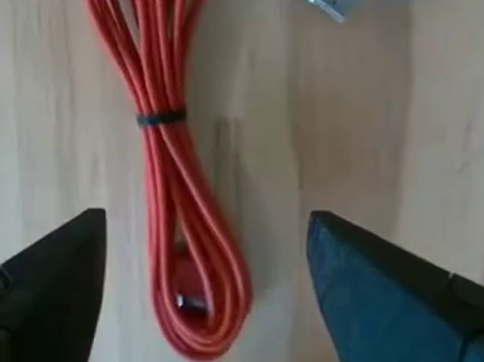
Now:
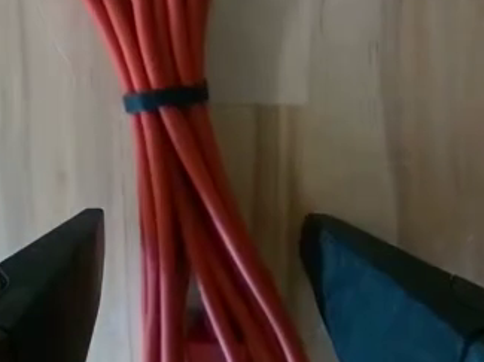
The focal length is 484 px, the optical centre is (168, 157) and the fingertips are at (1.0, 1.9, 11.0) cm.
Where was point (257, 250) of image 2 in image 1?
[217, 205]
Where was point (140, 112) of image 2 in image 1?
[147, 127]
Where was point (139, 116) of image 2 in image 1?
[146, 129]
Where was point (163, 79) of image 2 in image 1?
[160, 107]
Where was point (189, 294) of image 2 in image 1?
[176, 232]
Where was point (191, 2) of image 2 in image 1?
[176, 60]
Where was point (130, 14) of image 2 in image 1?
[140, 67]
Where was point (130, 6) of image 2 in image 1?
[142, 68]
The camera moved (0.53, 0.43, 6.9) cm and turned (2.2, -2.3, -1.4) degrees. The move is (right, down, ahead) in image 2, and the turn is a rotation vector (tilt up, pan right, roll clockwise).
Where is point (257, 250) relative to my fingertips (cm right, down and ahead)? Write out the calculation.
Same point in image 1: (217, 205)
Lens distortion: small, but there's too little parallax to triangulate reliably
Depth by eye ~ 10.9 cm
Right of the camera = (x - centre x) * depth / focal length = (257 - 168) * 10.9 / 484 = 2.0 cm
Down from the camera = (y - centre y) * depth / focal length = (250 - 157) * 10.9 / 484 = 2.1 cm
From the fingertips = (right, down, depth) - fingertips = (2.0, 2.1, 10.9) - (1.0, 1.9, 11.0) = (1.0, 0.2, -0.1) cm
Is that point where the fingertips would close? yes
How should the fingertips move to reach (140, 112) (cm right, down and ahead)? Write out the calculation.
Same point in image 1: (147, 127)
Lens distortion: small
Without the rotation = (147, 127) rotated by (-2.2, 2.3, 1.4) degrees = (167, 145)
Disparity in y = 145 - 112 = 33 px
Pixels from centre = 145 - 157 = -12 px
Depth = (focal length * move down - pixels from centre * move ahead) / disparity = (484 * 0.43 - (-12) * 6.9) / 33 = (208.12 - (-82.8)) / 33 = 290.92 / 33 = 8.8 cm
Right of the camera = (x - centre x) * depth / focal length = (140 - 168) * 8.8 / 484 = -0.5 cm
Down from the camera = (y - centre y) * depth / focal length = (112 - 157) * 8.8 / 484 = -0.8 cm
From the fingertips = (right, down, depth) - fingertips = (-0.5, -0.8, 8.8) - (1.0, 1.9, 11.0) = (-1.5, -2.7, -2.2) cm
Is that point where the fingertips would close? no
